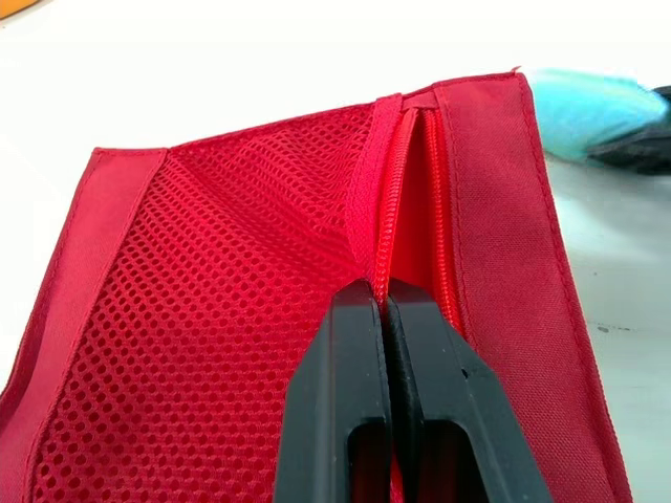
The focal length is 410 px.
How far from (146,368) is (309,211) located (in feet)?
0.22

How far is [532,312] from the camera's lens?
104 millimetres

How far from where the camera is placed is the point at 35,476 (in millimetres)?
110

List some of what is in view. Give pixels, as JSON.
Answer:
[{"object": "mesh pocket", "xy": [210, 314]}]

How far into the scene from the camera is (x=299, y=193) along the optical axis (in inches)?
5.36

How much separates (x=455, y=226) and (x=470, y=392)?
6.0 centimetres

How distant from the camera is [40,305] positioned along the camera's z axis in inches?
5.79

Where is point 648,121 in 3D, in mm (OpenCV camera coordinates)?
(148, -63, 194)

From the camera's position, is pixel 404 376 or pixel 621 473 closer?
pixel 404 376

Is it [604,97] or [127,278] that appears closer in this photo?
[127,278]

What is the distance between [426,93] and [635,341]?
0.12 m

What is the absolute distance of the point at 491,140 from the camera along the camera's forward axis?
0.408ft

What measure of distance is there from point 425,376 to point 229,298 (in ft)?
0.26

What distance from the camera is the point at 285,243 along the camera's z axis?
132 mm

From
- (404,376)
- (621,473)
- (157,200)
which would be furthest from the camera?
(157,200)

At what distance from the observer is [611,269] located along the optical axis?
0.17m

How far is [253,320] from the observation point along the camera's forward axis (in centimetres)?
12.0

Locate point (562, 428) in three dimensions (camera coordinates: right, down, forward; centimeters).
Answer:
(5.0, 3.9, 9.1)
